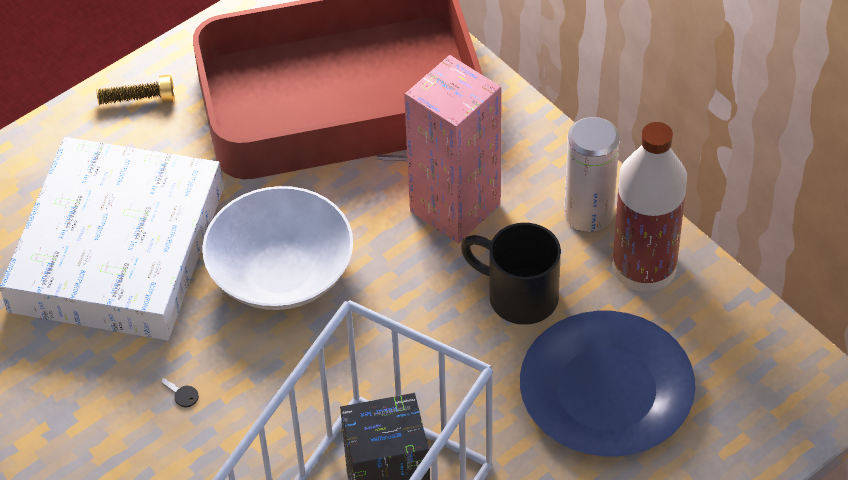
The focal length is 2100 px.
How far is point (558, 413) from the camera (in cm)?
209.4
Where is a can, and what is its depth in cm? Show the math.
Location: (591, 174)
Opposite edges: (566, 173), (616, 175)
Apparent size = √((616 - 566)² + (175 - 173)²) = 50 px
Actual size ≈ 5.3 cm
Depth = focal length × actual size / apparent size = 2100 × 5.3 / 50 = 222.6 cm
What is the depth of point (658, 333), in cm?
214.2
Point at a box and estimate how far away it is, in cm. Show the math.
Location: (113, 238)
Opposite edges: (27, 222), (199, 252)
Apparent size = √((199 - 27)² + (252 - 222)²) = 175 px
Actual size ≈ 18.3 cm
Depth = focal length × actual size / apparent size = 2100 × 18.3 / 175 = 219.6 cm
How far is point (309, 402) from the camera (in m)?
2.120
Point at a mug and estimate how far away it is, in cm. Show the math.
Location: (520, 271)
Opposite edges: (504, 227), (531, 323)
Apparent size = √((531 - 504)² + (323 - 227)²) = 100 px
Actual size ≈ 10.3 cm
Depth = focal length × actual size / apparent size = 2100 × 10.3 / 100 = 216.3 cm
